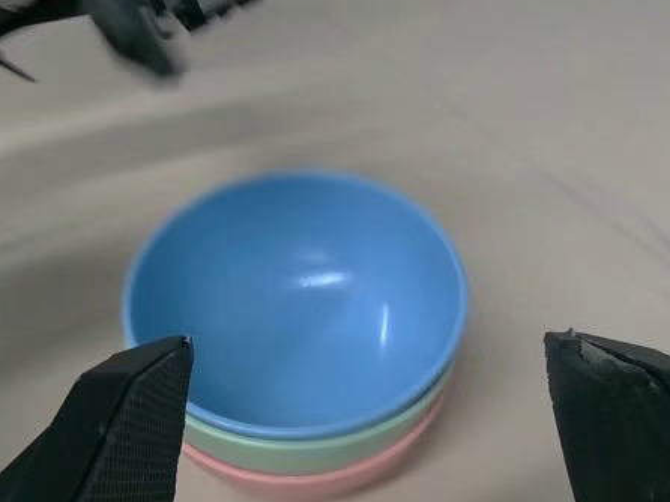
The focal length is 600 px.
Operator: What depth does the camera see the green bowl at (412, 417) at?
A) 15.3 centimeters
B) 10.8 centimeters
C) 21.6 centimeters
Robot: C
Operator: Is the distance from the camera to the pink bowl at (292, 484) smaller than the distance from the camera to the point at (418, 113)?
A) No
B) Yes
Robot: B
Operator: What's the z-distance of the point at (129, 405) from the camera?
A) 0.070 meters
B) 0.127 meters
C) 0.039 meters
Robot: A
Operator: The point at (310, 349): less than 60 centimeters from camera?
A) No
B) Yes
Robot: B
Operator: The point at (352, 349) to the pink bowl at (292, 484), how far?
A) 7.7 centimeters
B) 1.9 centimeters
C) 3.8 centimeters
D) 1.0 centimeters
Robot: A
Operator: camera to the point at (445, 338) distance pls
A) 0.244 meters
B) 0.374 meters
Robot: A
